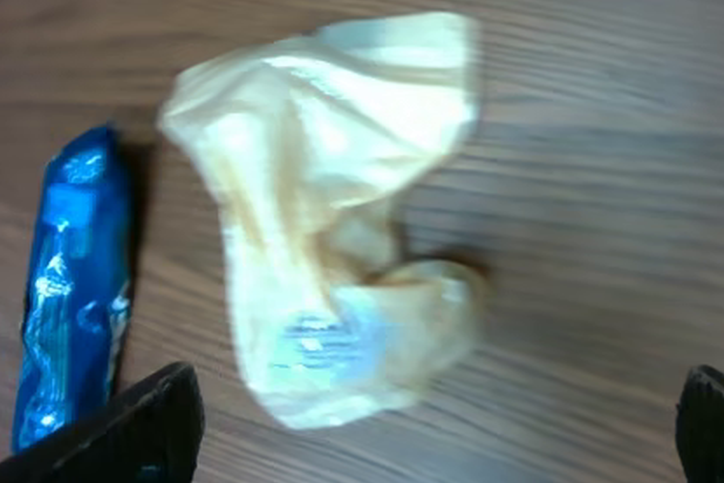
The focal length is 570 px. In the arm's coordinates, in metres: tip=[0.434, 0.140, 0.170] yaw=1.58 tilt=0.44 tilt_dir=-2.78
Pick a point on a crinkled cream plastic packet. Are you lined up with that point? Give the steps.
Crinkled cream plastic packet: at (314, 119)
Where the gripper would land: (498, 255)
Offset right in the picture ~ -0.074 m
Offset up in the picture ~ 0.060 m
Picture right, in the arm's axes = (cos(yaw), sin(yaw)) = (cos(1.58), sin(1.58)) = (-0.009, 1.000)
Picture up, in the arm's axes = (-sin(yaw), cos(yaw)) = (-1.000, -0.009)
Move = offset right * picture right + offset up * picture up = -0.074 * (-0.009, 1.000) + 0.060 * (-1.000, -0.009) = (-0.059, -0.075) m
Goal = tip + move = (0.434, 0.140) + (-0.059, -0.075) = (0.375, 0.065) m
Distance to move = sqrt((-0.059)**2 + (-0.075)**2) = 0.095 m
Lined up (within 0.02 m)? 0.095 >= 0.02, so no
